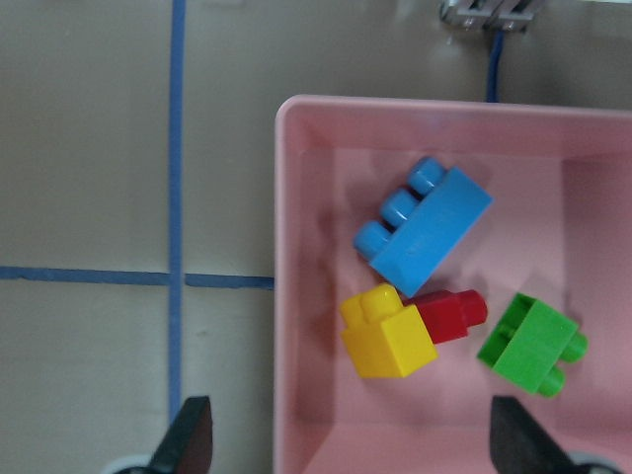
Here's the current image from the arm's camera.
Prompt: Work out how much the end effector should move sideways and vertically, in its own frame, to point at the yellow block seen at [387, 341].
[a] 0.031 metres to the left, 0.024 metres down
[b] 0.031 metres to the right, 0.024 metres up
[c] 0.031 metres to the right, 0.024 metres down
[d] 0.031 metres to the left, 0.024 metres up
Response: c

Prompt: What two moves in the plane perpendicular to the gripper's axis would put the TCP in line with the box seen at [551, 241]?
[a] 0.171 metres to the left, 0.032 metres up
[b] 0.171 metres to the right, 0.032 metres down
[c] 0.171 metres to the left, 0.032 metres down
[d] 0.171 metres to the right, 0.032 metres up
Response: d

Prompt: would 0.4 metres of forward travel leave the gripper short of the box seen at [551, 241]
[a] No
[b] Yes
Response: a

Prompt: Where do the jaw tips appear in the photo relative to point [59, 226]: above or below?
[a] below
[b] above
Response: a

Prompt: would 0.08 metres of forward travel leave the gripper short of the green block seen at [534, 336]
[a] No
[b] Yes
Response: b

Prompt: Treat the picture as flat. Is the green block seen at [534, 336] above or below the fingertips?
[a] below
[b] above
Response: b

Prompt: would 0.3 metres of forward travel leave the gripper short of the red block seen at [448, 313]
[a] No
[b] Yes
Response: a

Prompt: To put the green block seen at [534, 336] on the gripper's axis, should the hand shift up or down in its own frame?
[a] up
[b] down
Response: b

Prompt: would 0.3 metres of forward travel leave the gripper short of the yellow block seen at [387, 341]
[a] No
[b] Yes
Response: a

